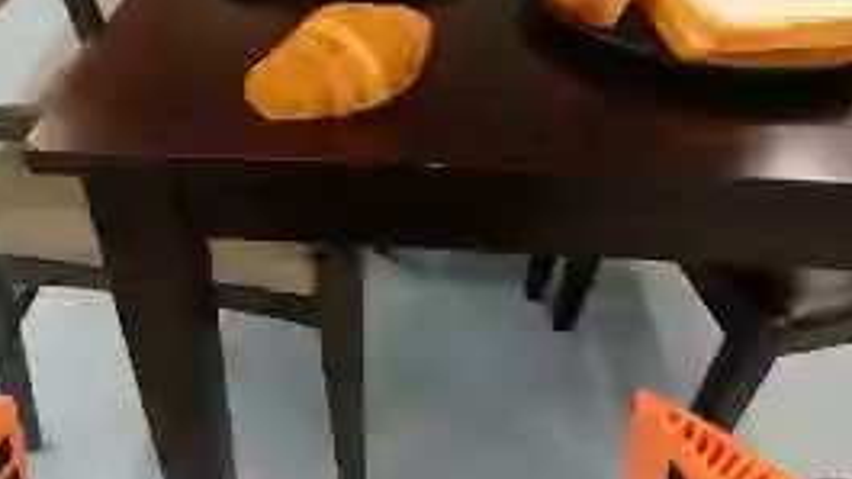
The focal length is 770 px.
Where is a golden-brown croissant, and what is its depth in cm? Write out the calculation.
Position in the image: (339, 59)
Edge pixels: (258, 62), (426, 62)
Apparent size = 426 - 258 = 168 px
True size ≈ 10.4 cm
Distance from the camera = focal length · true size / apparent size = 770 · 10.4 / 168 = 47.7 cm
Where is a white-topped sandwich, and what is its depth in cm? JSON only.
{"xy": [770, 4], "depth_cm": 48.0}
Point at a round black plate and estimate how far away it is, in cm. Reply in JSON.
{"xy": [831, 78], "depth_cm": 48.7}
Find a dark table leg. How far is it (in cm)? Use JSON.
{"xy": [184, 422], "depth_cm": 60.1}
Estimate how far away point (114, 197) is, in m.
0.448
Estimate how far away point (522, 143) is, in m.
0.436
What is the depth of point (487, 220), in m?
0.442
